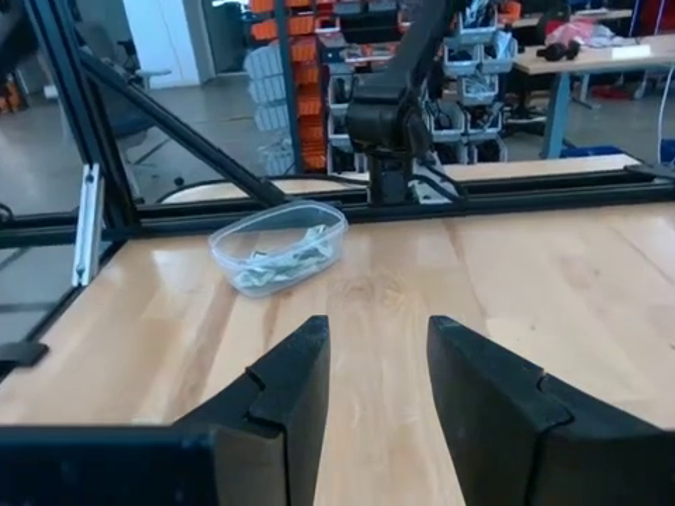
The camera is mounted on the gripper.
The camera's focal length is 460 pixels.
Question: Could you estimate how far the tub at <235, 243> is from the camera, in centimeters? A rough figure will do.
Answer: I'd estimate 53 cm.

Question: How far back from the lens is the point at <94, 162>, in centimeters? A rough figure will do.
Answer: About 55 cm.

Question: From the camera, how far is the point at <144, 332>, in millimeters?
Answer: 426 mm, roughly.

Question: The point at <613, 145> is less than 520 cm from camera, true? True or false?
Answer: True

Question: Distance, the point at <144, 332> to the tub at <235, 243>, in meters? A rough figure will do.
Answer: Around 0.15 m, point to point.

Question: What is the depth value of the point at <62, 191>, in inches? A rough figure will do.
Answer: I'd say 111 in.

